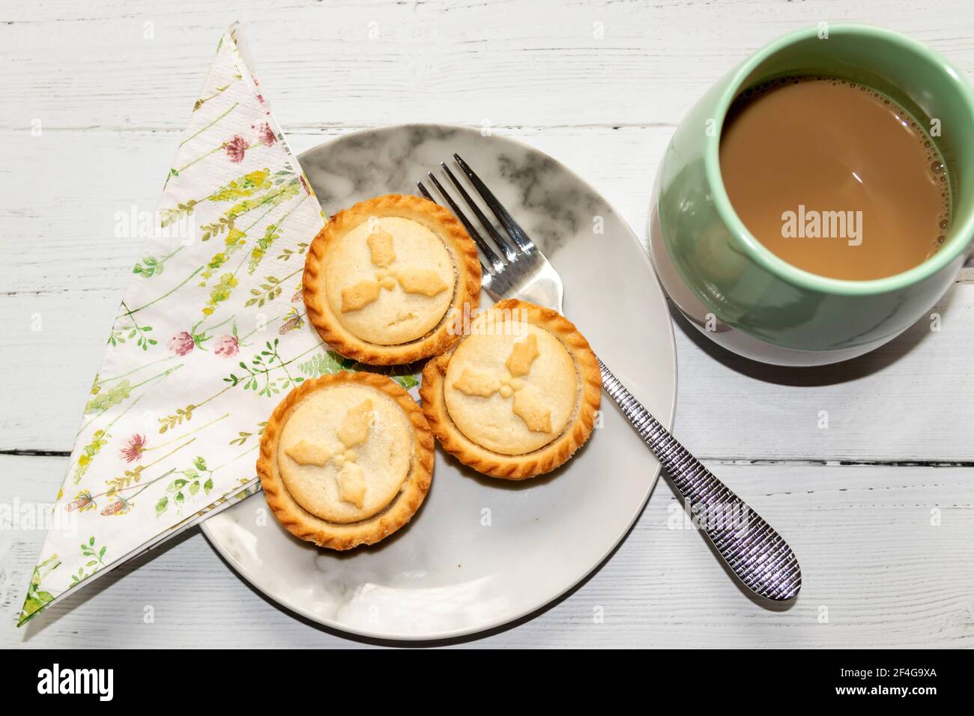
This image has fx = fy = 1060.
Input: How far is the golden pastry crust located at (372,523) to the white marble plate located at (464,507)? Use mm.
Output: approx. 35 mm
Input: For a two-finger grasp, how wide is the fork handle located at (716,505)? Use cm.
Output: approx. 1.7 cm
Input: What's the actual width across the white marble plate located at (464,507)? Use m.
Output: approx. 0.181 m
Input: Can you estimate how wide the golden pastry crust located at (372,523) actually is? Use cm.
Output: approx. 6.4 cm
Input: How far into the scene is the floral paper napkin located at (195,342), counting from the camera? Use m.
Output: approx. 0.391 m
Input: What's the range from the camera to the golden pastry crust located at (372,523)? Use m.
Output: approx. 0.384 m
